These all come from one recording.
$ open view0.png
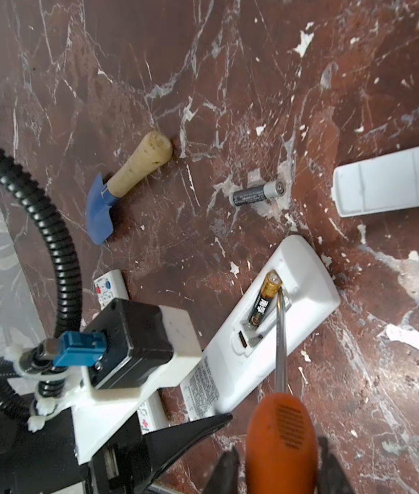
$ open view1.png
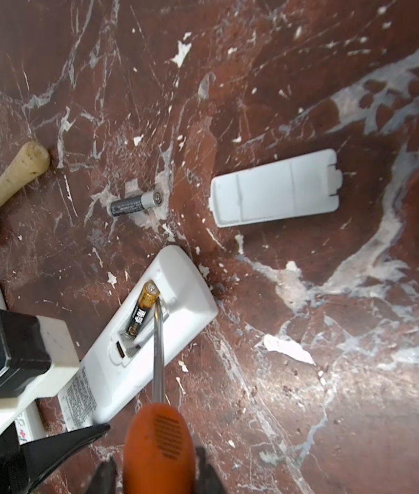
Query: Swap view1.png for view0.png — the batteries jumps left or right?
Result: right
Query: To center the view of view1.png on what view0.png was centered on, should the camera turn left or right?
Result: left
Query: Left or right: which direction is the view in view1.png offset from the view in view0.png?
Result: right
